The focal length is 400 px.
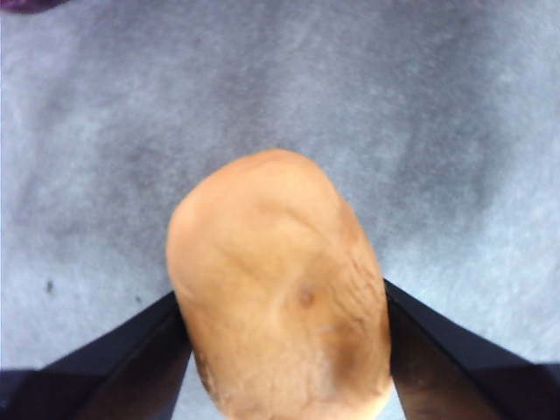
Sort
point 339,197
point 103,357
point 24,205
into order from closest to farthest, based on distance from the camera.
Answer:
point 103,357 → point 339,197 → point 24,205

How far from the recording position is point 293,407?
0.09 m

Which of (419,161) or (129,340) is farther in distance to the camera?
(419,161)

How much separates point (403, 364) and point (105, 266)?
0.10 meters

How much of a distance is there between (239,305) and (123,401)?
0.03m

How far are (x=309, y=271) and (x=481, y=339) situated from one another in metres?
0.04

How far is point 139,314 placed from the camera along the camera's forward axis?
0.10m

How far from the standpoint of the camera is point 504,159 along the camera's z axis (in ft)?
0.51

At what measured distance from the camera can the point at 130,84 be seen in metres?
0.13

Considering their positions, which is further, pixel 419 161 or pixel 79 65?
pixel 419 161

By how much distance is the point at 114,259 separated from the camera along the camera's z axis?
0.458ft

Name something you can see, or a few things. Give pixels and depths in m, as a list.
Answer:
- potato (280, 289): 0.090 m

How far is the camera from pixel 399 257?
156mm

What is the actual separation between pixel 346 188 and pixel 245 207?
0.210 ft

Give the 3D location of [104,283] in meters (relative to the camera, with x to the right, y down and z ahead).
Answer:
(-0.064, 0.026, 0.141)

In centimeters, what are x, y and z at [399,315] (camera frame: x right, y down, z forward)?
(3.0, 2.8, 10.6)

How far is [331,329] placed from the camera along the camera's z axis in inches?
3.72

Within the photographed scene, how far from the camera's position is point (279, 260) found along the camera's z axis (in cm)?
9.1
